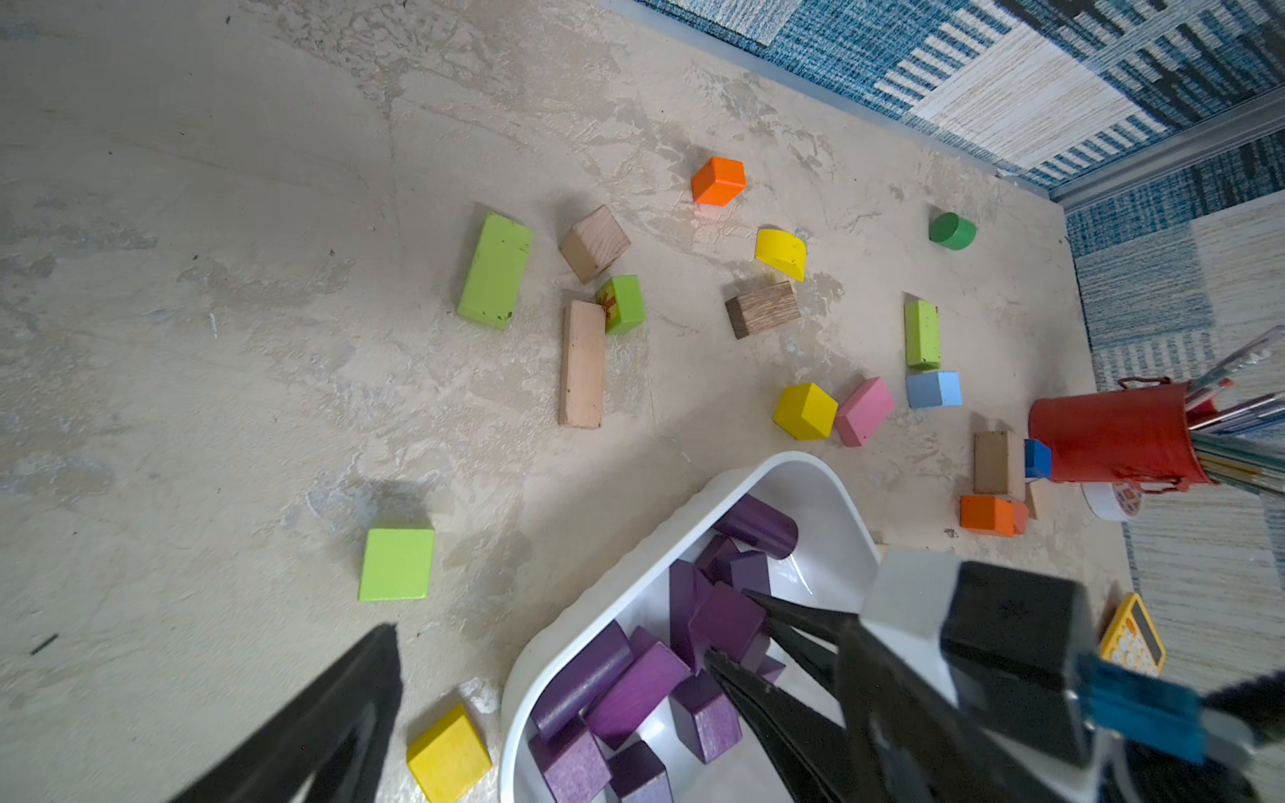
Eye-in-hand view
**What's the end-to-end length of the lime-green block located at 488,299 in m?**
0.062

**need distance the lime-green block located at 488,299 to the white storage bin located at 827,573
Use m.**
0.288

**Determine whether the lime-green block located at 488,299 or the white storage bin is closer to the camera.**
lime-green block

